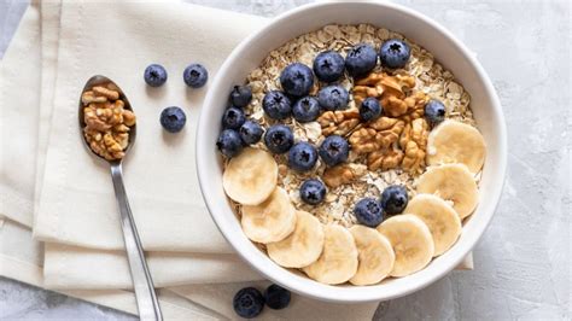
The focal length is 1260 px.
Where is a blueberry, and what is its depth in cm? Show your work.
Pixel: (297, 80)
Endpoints: (285, 68), (309, 91)
Size in pixels = sqrt((309 - 285)**2 + (91 - 68)**2) = 33 px
True size ~ 1.6 cm
Depth = focal length * true size / size in pixels = 1260 * 1.6 / 33 = 61.1 cm
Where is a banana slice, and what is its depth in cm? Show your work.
Pixel: (408, 243)
Endpoints: (400, 215), (415, 270)
Size in pixels = sqrt((415 - 400)**2 + (270 - 215)**2) = 57 px
True size ~ 2.7 cm
Depth = focal length * true size / size in pixels = 1260 * 2.7 / 57 = 59.7 cm
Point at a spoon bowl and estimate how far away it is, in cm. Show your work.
Pixel: (126, 106)
Endpoints: (95, 75), (120, 162)
Size in pixels = sqrt((120 - 95)**2 + (162 - 75)**2) = 91 px
True size ~ 4.7 cm
Depth = focal length * true size / size in pixels = 1260 * 4.7 / 91 = 65.1 cm
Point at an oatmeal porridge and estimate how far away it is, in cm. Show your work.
Pixel: (352, 155)
Endpoints: (237, 87), (461, 222)
Size in pixels = sqrt((461 - 237)**2 + (222 - 87)**2) = 262 px
True size ~ 12.5 cm
Depth = focal length * true size / size in pixels = 1260 * 12.5 / 262 = 60.1 cm
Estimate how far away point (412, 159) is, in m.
0.597
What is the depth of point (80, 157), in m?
0.657
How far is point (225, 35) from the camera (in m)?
0.654
